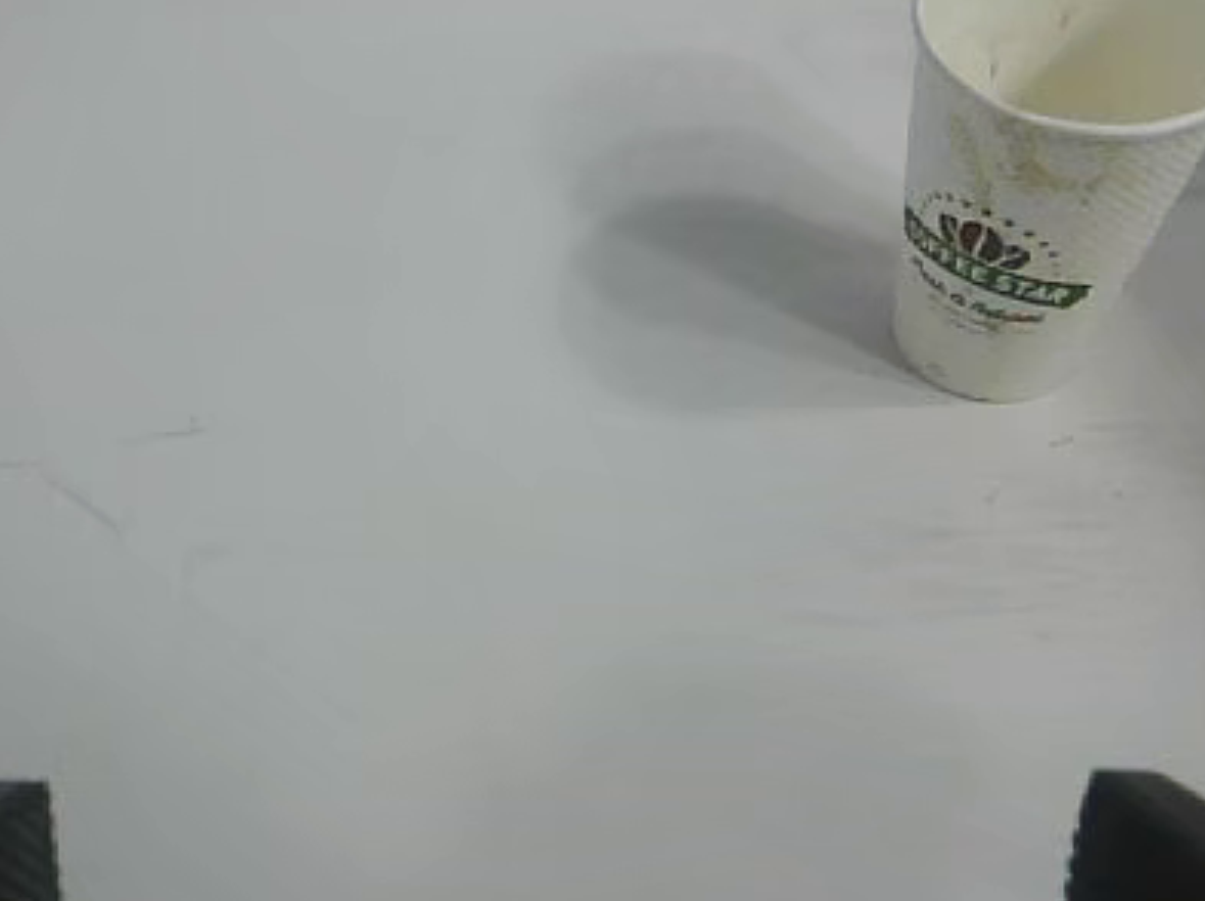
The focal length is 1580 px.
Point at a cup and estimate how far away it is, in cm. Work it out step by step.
Position in the image: (1093, 41)
Edge pixels: (918, 70), (1160, 222)
Size in the image = sqrt((1160 - 918)**2 + (222 - 70)**2) = 286 px
Physical size ~ 7.4 cm
Depth = focal length * physical size / size in the image = 1580 * 7.4 / 286 = 40.9 cm
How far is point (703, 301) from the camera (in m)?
0.493
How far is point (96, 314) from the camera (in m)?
0.487
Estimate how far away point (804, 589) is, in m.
0.427
